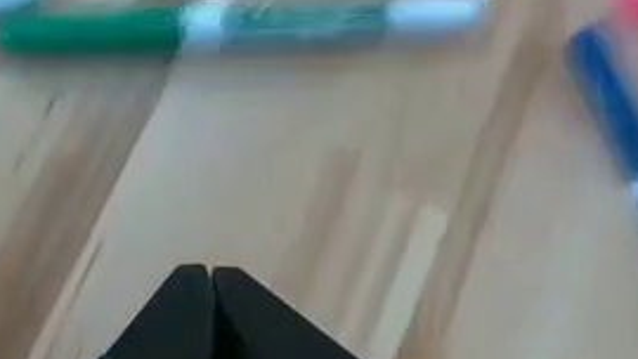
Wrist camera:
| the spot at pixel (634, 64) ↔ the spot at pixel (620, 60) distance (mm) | 6 |
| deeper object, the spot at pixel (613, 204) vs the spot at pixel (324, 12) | spot at pixel (613, 204) |
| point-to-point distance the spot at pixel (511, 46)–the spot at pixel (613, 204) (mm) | 56 |
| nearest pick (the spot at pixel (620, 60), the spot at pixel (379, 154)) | spot at pixel (379, 154) |
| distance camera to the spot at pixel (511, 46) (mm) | 245 |
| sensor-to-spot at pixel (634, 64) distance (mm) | 264 |
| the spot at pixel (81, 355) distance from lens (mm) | 177 |
